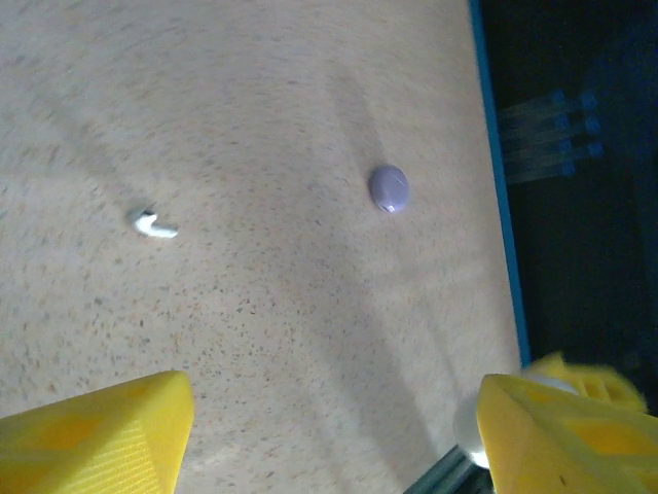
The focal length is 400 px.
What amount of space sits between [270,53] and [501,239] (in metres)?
0.46

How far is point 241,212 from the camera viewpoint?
0.31 meters

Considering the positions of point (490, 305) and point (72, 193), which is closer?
point (72, 193)

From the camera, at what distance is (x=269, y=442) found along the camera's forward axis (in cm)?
31.1

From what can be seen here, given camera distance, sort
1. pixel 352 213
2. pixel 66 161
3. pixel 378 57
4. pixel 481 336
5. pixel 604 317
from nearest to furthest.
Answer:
pixel 66 161 → pixel 352 213 → pixel 378 57 → pixel 481 336 → pixel 604 317

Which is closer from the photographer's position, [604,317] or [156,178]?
[156,178]

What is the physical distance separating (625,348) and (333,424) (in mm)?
490

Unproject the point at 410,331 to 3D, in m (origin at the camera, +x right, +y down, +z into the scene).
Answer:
(0.091, 0.095, 0.447)

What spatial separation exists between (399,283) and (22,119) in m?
0.35

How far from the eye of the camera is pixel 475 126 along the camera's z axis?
23.96 inches

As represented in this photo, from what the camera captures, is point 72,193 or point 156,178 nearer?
point 72,193

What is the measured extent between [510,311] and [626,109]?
0.33 metres

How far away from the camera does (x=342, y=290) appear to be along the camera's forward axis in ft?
1.25

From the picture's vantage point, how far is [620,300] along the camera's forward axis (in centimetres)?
58.2

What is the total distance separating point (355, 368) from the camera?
38.3 centimetres

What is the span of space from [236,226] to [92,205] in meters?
0.10

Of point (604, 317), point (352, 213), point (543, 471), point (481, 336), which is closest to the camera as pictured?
point (543, 471)

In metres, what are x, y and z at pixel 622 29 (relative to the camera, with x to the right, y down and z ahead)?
(0.406, -0.300, 0.548)

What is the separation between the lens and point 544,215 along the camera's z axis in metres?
0.64

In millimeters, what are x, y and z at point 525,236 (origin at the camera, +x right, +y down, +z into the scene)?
(331, -17, 669)

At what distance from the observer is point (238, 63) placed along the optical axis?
0.32 m

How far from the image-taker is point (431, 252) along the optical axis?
0.49 m

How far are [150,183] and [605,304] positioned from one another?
0.64 m
